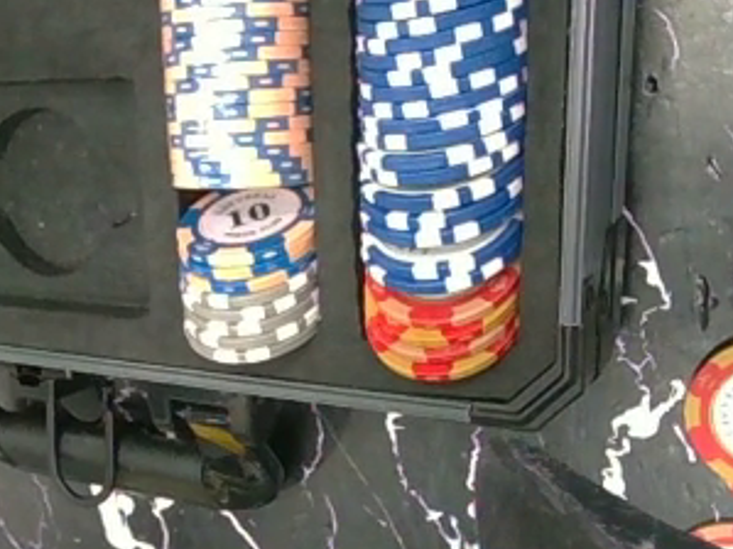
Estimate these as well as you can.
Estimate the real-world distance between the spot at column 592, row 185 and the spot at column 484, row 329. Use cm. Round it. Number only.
4
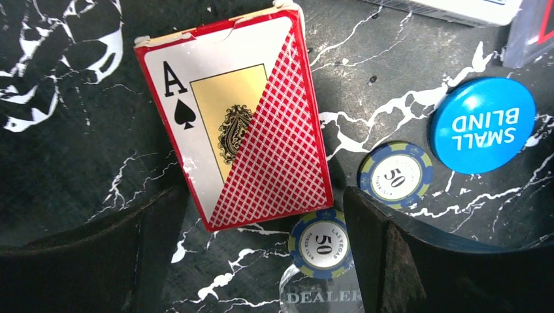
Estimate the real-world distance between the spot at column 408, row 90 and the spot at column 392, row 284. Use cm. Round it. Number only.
9
